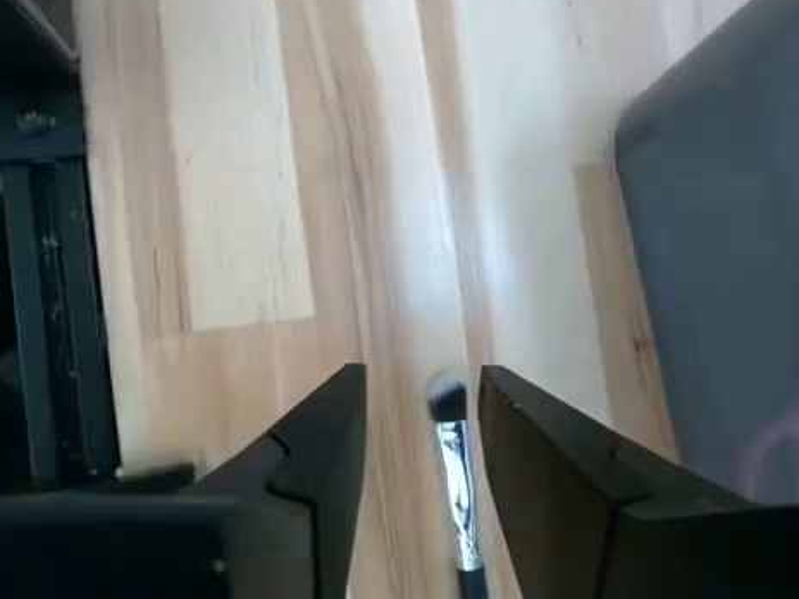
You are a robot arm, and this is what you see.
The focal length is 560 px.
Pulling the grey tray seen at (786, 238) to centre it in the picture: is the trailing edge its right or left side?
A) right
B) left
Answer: A) right
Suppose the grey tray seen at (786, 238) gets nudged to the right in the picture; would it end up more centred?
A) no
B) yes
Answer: A) no
